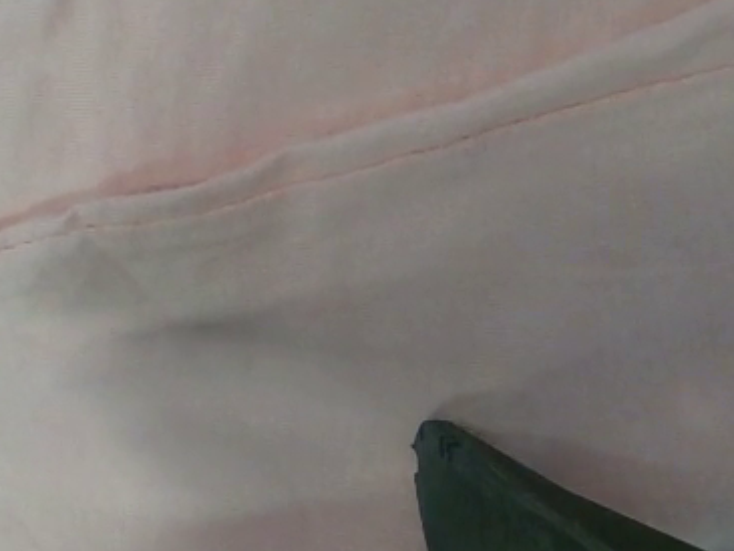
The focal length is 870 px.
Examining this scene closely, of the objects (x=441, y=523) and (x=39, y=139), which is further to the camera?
(x=39, y=139)

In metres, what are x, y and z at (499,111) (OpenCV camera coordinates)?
(0.019, -0.024, 0.137)

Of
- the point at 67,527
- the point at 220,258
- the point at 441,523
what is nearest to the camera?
the point at 441,523

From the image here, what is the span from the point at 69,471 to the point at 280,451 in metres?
0.052

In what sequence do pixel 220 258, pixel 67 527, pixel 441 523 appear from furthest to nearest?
pixel 67 527
pixel 220 258
pixel 441 523

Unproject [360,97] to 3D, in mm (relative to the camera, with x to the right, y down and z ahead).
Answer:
(-2, -28, 141)

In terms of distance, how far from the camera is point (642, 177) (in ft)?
0.441

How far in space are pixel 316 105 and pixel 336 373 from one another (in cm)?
4.7

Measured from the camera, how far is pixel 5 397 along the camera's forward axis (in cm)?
18.1

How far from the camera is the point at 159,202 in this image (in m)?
0.156

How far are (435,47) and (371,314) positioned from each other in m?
0.044

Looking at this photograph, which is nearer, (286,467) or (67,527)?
(286,467)

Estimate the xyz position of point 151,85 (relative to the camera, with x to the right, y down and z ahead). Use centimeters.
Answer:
(-3.7, -3.3, 15.0)

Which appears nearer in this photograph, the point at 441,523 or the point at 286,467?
the point at 441,523

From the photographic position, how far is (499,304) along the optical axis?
0.145 meters

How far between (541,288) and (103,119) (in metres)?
0.081

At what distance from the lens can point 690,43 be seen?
0.128m

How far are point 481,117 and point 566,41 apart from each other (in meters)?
0.015

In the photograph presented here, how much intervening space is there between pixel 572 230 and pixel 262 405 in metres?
0.063

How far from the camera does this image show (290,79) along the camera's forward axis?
14.3 centimetres

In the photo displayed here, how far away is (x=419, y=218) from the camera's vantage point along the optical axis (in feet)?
0.475

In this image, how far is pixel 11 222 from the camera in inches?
6.55

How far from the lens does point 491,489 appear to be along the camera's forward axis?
0.377 feet
